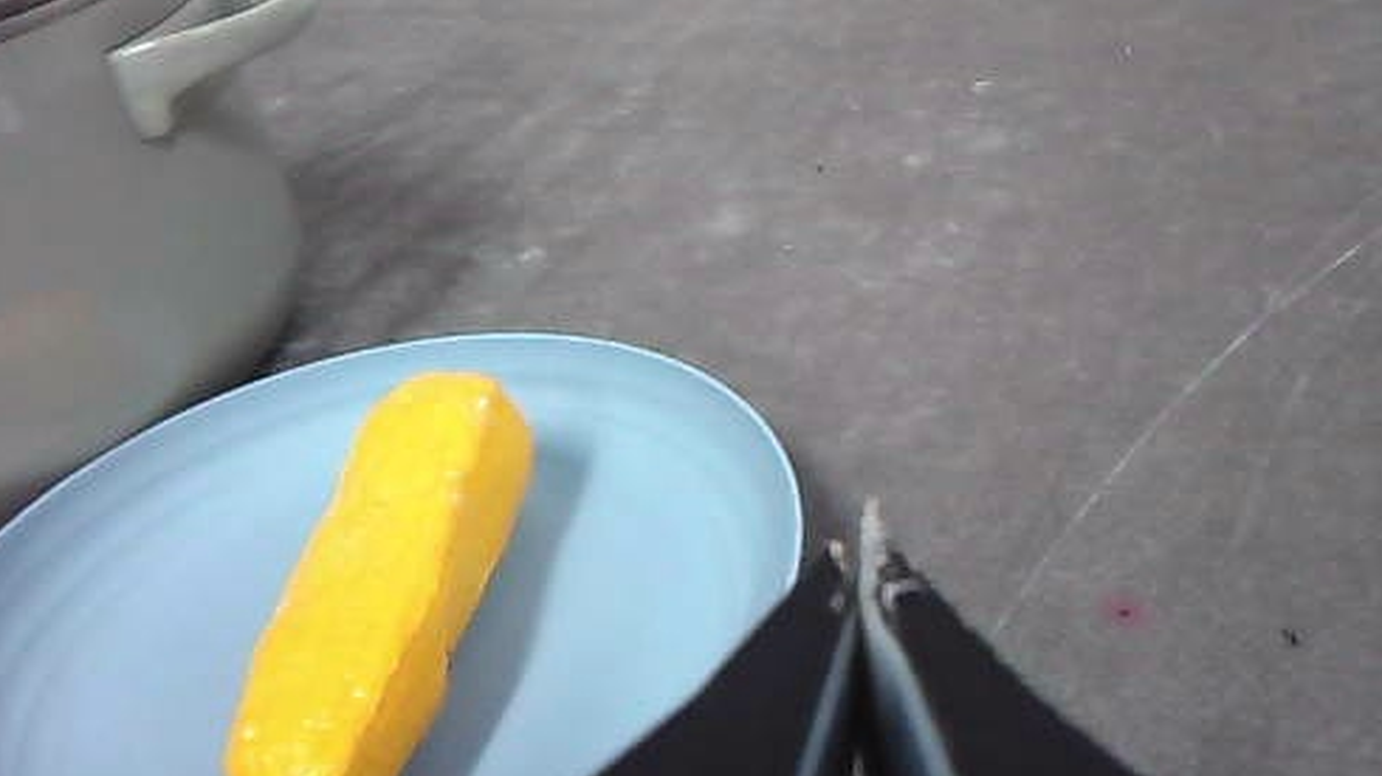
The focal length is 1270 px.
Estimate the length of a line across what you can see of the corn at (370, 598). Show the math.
True span ~ 3.9 cm
Edge pixels: (299, 565), (454, 639)
Span in pixels = sqrt((454 - 299)**2 + (639 - 565)**2) = 172 px
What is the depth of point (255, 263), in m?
0.38
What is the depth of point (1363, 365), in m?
0.38
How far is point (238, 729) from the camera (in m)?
0.24
